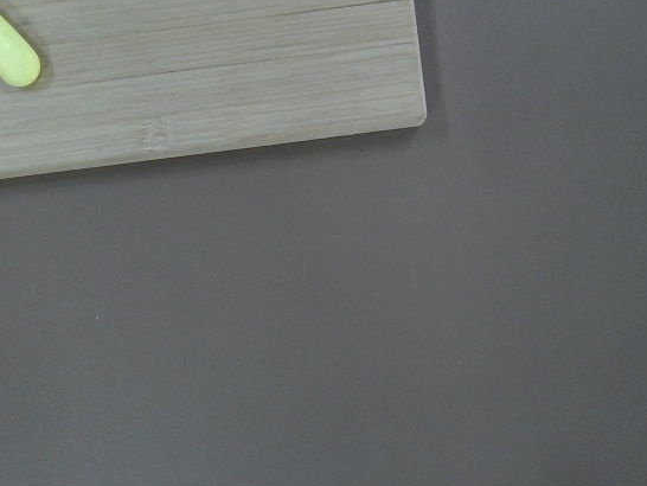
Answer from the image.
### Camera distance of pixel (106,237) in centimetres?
30.8 cm

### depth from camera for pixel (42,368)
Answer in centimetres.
31.2 cm

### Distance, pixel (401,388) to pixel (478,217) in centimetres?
10.3 cm

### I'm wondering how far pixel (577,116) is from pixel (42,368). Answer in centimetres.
32.6 cm

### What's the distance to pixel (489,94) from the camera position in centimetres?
29.7 cm

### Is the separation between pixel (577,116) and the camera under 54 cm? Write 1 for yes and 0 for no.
1

